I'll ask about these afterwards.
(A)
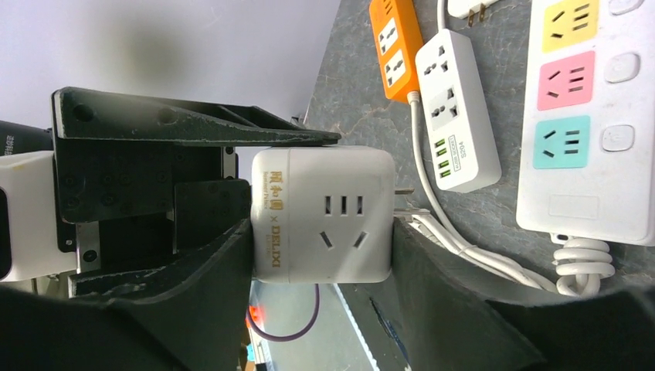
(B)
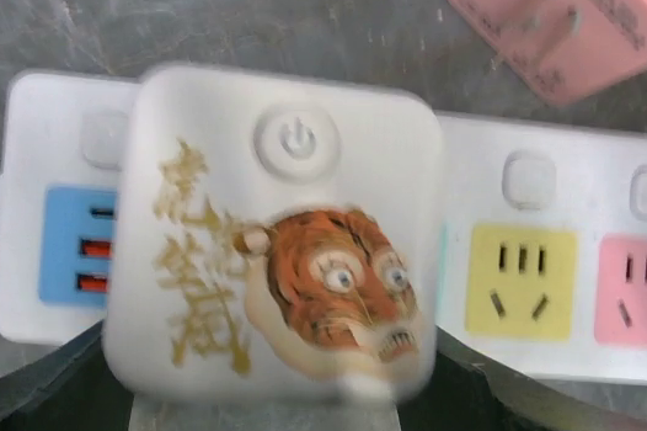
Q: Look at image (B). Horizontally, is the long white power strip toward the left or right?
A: Right
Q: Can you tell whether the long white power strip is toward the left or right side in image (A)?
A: Right
